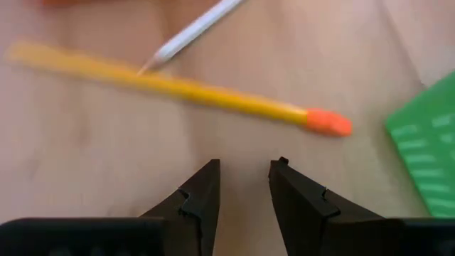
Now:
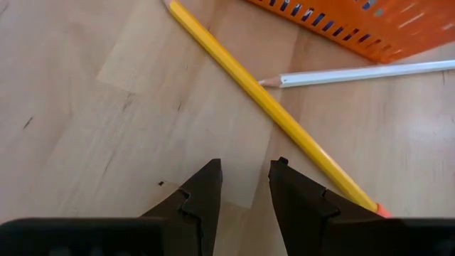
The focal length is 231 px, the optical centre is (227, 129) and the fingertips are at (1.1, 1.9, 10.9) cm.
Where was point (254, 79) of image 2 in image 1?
[137, 68]
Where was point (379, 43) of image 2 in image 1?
out of view
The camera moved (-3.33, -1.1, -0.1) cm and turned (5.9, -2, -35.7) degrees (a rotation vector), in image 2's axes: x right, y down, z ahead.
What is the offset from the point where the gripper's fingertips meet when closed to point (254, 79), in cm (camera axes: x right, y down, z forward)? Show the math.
In image 1: (137, 68)
Lens distortion: small
Without the rotation = (137, 68) rotated by (-5.9, 2, 35.7) degrees = (191, 55)
Disparity in x = 191 - 254 = -63 px
Pixels from centre = 191 - 227 = -36 px
Depth = (focal length * move right - pixels from centre * move ahead) / disparity = (231 * (-3.33) - (-36) * (-0.1)) / (-63) = (-769.23 - 3.6) / (-63) = -772.83 / (-63) = 12.3 cm
Right of the camera = (x - centre x) * depth / focal length = (254 - 227) * 12.3 / 231 = 1.4 cm
Down from the camera = (y - centre y) * depth / focal length = (79 - 129) * 12.3 / 231 = -2.7 cm
From the fingertips = (right, down, depth) - fingertips = (1.4, -2.7, 12.3) - (1.1, 1.9, 10.9) = (0.3, -4.6, 1.4) cm
Is that point where the fingertips would close? no
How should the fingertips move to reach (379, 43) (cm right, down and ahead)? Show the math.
In image 1: out of view, so can't triangulate
Depth by eye ≈ 12.8 cm
Right of the camera ≈ 8.6 cm
Down from the camera ≈ -4.8 cm
From the fingertips = (right, down, depth) - fingertips = (8.6, -4.8, 12.8) - (1.1, 1.9, 10.9) = (7.5, -6.7, 1.9) cm
Is that point where the fingertips would close? no
